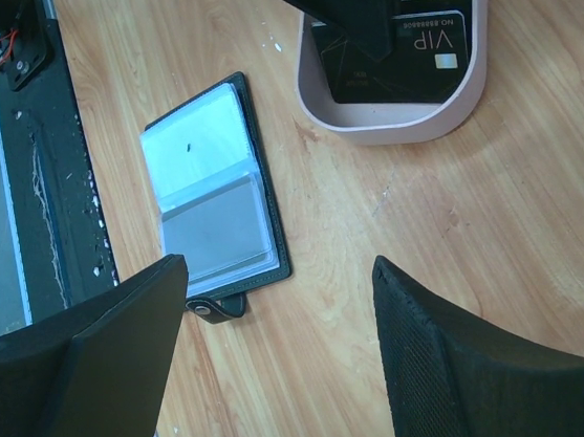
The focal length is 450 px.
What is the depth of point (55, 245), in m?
0.424
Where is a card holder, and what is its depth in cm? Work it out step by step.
Pixel: (202, 144)
Endpoints: (189, 100), (241, 315)
Span in the image = sqrt((241 - 189)**2 + (315 - 100)**2) = 221 px
Actual span ~ 16.3 cm
Depth = focal length * actual span / span in the image = 450 * 16.3 / 221 = 33.2 cm
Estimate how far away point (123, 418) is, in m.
0.097
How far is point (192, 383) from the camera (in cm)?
32.5
